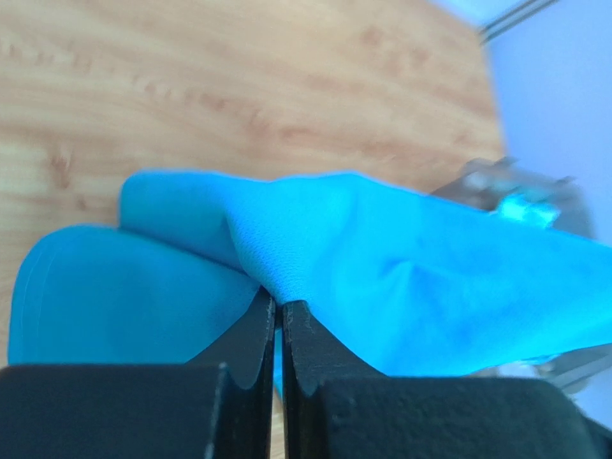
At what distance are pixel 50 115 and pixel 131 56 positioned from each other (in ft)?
0.316

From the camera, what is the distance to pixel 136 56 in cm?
37.2

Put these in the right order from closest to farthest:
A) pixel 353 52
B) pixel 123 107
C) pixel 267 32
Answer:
1. pixel 123 107
2. pixel 267 32
3. pixel 353 52

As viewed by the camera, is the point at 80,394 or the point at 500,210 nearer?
the point at 80,394

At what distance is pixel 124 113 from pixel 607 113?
82.3 centimetres

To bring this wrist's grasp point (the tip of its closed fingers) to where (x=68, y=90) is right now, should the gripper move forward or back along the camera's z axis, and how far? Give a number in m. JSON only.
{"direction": "forward", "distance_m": 0.177}

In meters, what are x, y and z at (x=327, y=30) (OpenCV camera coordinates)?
(0.029, -0.266, 0.558)

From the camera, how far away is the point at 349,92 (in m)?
0.559

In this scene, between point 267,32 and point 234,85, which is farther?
point 267,32

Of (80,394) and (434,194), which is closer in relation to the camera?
(80,394)

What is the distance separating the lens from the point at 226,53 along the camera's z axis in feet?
1.440

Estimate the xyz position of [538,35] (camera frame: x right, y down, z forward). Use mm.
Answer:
(468, -392, 861)

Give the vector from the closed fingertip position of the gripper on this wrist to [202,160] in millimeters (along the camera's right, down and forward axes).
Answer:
(-90, -86, 244)

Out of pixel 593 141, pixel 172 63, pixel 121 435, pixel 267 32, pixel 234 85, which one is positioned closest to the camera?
pixel 121 435

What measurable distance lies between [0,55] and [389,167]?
0.447 metres

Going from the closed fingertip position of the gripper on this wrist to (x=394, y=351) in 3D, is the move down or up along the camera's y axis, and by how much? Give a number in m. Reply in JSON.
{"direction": "down", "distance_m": 0.025}

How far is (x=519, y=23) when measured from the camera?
88.6cm

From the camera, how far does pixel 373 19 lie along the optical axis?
2.081 ft

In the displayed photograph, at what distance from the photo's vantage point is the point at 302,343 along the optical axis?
86 mm

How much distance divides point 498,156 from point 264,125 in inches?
21.31

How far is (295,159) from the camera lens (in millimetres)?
471

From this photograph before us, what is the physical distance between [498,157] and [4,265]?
0.798m

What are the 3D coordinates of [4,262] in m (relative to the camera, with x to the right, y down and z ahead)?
(-0.210, 0.023, 0.274)

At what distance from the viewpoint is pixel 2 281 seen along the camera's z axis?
0.271 m

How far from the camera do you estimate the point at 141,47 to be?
1.235 ft

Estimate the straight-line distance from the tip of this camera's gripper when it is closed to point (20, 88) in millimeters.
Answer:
291

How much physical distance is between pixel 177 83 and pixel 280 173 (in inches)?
5.46
